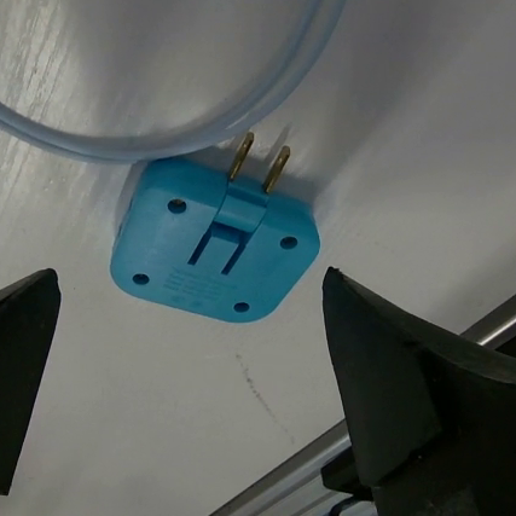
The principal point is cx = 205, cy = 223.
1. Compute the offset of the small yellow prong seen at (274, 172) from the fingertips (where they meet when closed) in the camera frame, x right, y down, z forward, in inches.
(1.1, -1.4, 0.3)
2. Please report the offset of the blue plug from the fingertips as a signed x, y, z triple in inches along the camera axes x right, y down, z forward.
(0.3, -0.5, 0.3)
